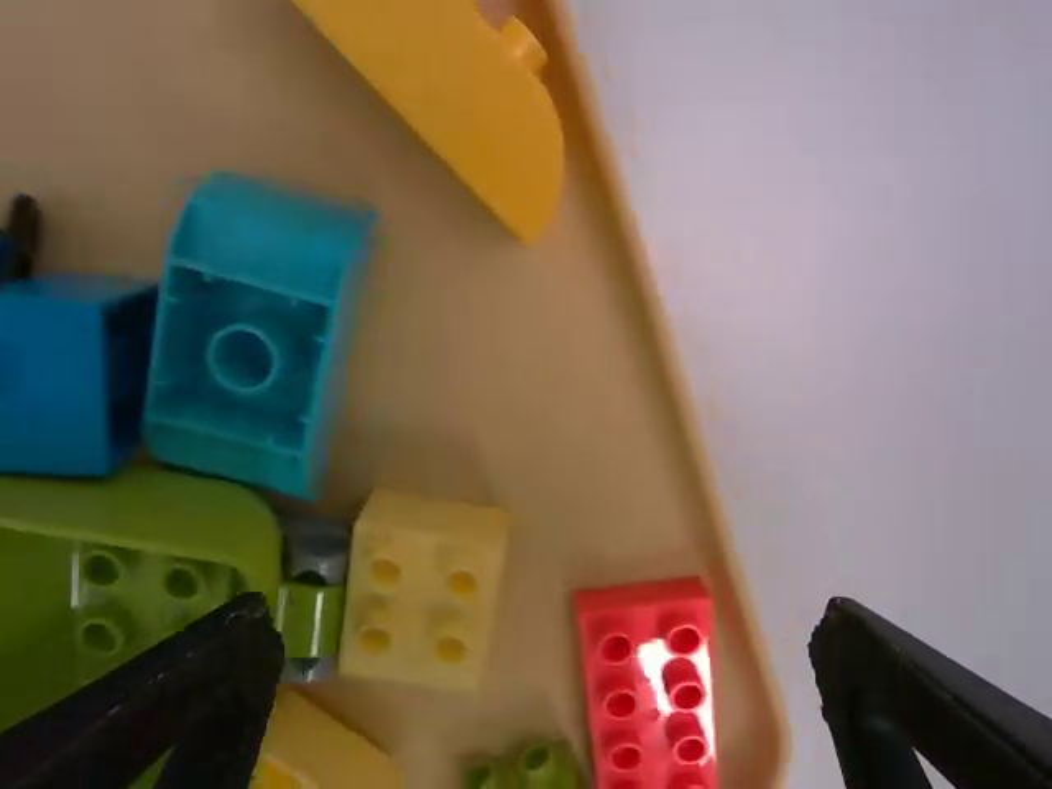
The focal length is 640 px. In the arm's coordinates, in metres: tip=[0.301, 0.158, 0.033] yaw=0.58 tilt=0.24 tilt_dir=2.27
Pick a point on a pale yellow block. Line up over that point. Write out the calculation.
Pale yellow block: at (424, 589)
Spot straight below the gripper: (550, 489)
Error right in the picture ≈ -0.027 m
Error up in the picture ≈ -0.015 m
Picture right, in the arm's axes = (cos(yaw), sin(yaw)) = (cos(0.58), sin(0.58)) = (0.836, 0.548)
Picture up, in the arm's axes = (-sin(yaw), cos(yaw)) = (-0.548, 0.836)
Move = error right * picture right + error up * picture up = -0.027 * (0.836, 0.548) + (-0.015) * (-0.548, 0.836) = (-0.014, -0.027) m
Goal = tip + move = (0.301, 0.158) + (-0.014, -0.027) = (0.287, 0.131) m
Length of the move = sqrt((-0.014)^2 + (-0.027)^2) = 0.030 m
Lined up already (within 0.02 m)? 0.030 >= 0.02, so no
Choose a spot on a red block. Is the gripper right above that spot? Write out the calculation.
Red block: at (653, 678)
Spot straight below the gripper: (550, 489)
Error right in the picture ≈ 0.025 m
Error up in the picture ≈ -0.048 m
Picture right, in the arm's axes = (cos(yaw), sin(yaw)) = (cos(0.58), sin(0.58)) = (0.836, 0.548)
Picture up, in the arm's axes = (-sin(yaw), cos(yaw)) = (-0.548, 0.836)
Move = error right * picture right + error up * picture up = 0.025 * (0.836, 0.548) + (-0.048) * (-0.548, 0.836) = (0.047, -0.026) m
Goal = tip + move = (0.301, 0.158) + (0.047, -0.026) = (0.348, 0.132) m
Length of the move = sqrt(0.047^2 + (-0.026)^2) = 0.054 m
Lined up (within 0.02 m)? 0.054 >= 0.02, so no
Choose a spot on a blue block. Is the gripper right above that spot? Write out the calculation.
Blue block: at (58, 375)
Spot straight below the gripper: (550, 489)
Error right in the picture ≈ -0.085 m
Error up in the picture ≈ 0.035 m
Picture right, in the arm's axes = (cos(yaw), sin(yaw)) = (cos(0.58), sin(0.58)) = (0.836, 0.548)
Picture up, in the arm's axes = (-sin(yaw), cos(yaw)) = (-0.548, 0.836)
Move = error right * picture right + error up * picture up = -0.085 * (0.836, 0.548) + 0.035 * (-0.548, 0.836) = (-0.090, -0.017) m
Goal = tip + move = (0.301, 0.158) + (-0.090, -0.017) = (0.211, 0.141) m
Length of the move = sqrt((-0.090)^2 + (-0.017)^2) = 0.092 m
Lined up (within 0.02 m)? 0.092 >= 0.02, so no
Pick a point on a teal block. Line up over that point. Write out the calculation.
Teal block: at (255, 329)
Spot straight below the gripper: (550, 489)
Error right in the picture ≈ -0.054 m
Error up in the picture ≈ 0.041 m
Picture right, in the arm's axes = (cos(yaw), sin(yaw)) = (cos(0.58), sin(0.58)) = (0.836, 0.548)
Picture up, in the arm's axes = (-sin(yaw), cos(yaw)) = (-0.548, 0.836)
Move = error right * picture right + error up * picture up = -0.054 * (0.836, 0.548) + 0.041 * (-0.548, 0.836) = (-0.068, 0.005) m
Goal = tip + move = (0.301, 0.158) + (-0.068, 0.005) = (0.233, 0.163) m
Length of the move = sqrt((-0.068)^2 + 0.005^2) = 0.068 m
Lined up already (within 0.02 m)? 0.068 >= 0.02, so no
